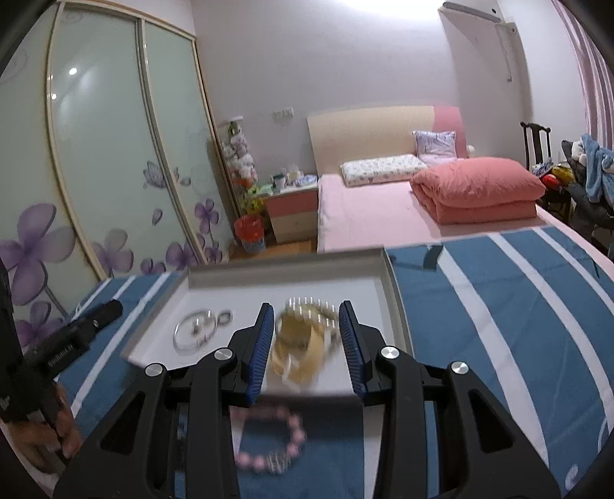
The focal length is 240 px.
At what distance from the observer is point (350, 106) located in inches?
71.78

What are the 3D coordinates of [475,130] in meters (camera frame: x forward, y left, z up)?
(1.732, -1.725, 1.209)

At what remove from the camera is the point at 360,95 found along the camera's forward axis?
1.76 meters

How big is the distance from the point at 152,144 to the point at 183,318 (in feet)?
4.74

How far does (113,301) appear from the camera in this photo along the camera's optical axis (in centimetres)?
16.2

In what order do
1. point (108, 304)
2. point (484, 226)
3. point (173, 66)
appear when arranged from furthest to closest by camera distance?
point (173, 66), point (484, 226), point (108, 304)

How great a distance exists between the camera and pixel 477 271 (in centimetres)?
26.9

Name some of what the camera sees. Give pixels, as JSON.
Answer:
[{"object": "pink bead bracelet", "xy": [271, 441]}, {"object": "pearl bracelet", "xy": [303, 340]}]

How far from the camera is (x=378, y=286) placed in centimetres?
29.7

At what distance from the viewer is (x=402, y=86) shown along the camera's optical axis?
1.67m

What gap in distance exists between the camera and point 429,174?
3.531 feet

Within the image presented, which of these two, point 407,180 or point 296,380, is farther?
point 407,180

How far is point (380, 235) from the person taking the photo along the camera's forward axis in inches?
40.84

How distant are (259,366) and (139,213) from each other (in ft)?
4.63

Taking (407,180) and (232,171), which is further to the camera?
(232,171)

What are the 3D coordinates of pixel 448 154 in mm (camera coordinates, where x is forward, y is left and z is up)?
(1709, -1262, 840)

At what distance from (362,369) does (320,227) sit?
1.20 meters

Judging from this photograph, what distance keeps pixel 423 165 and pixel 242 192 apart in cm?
159.0
